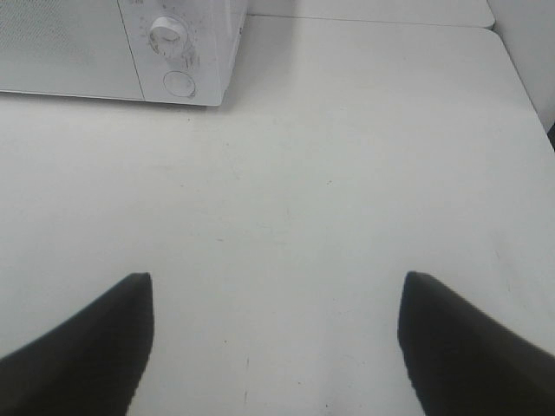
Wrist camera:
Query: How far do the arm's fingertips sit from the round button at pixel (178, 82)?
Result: Approx. 42.0 cm
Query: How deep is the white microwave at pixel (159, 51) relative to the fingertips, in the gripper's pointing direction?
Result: Approx. 36.8 cm
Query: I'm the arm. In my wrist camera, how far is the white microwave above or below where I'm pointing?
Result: Up 4.7 cm
